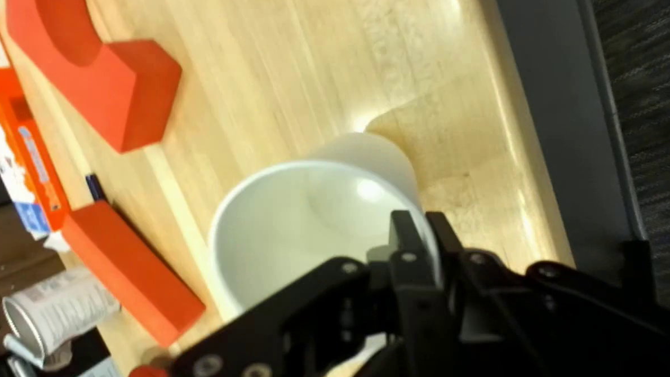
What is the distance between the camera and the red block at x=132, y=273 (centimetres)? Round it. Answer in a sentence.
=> The range from the camera to the red block at x=132, y=273 is 37 cm.
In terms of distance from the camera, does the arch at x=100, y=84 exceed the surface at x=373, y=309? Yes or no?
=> Yes.
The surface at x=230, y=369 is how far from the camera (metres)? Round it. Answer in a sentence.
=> The surface at x=230, y=369 has a depth from the camera of 0.08 m.
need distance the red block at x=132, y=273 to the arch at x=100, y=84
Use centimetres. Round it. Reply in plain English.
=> Straight-line distance, the red block at x=132, y=273 to the arch at x=100, y=84: 17 cm.
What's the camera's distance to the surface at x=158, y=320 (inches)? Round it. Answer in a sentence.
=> The surface at x=158, y=320 is at a depth of 14 in.
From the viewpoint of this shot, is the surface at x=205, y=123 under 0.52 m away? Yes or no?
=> Yes.
